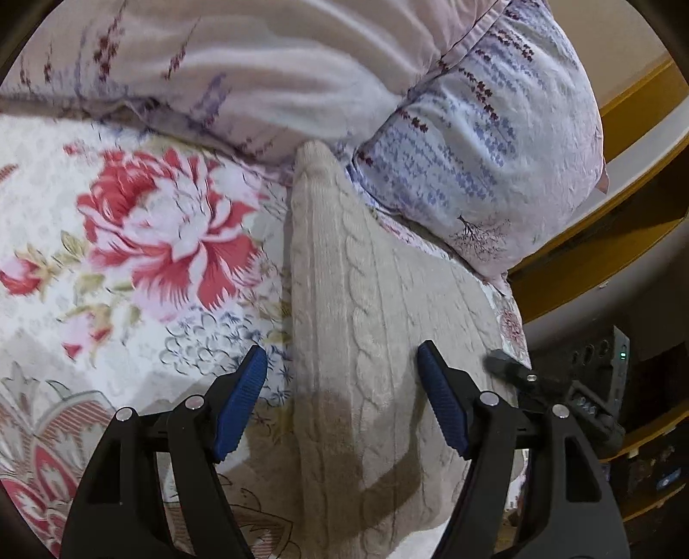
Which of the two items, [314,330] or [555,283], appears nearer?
[314,330]

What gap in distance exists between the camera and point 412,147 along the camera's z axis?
0.241 m

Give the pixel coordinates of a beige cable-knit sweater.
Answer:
[366,310]

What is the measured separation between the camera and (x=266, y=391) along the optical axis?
12.0cm

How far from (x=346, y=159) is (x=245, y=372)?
19.6cm

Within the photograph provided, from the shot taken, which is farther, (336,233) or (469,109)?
(469,109)

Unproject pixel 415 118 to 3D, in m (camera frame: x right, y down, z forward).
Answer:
(0.073, -0.165, 0.227)

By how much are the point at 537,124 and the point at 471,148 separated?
105mm

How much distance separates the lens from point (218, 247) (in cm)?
14.2

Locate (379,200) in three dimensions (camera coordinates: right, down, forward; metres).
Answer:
(0.040, -0.089, 0.286)

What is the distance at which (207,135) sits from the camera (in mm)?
157

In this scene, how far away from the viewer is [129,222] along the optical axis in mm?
107

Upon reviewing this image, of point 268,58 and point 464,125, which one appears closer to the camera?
point 268,58

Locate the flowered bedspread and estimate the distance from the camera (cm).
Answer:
(128, 223), 10.6 cm

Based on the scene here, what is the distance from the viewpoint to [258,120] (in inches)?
5.94

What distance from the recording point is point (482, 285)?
0.438 metres

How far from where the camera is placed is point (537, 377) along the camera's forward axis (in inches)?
5.75

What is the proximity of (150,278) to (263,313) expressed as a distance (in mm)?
64

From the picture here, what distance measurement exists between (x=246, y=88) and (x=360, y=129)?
101 mm
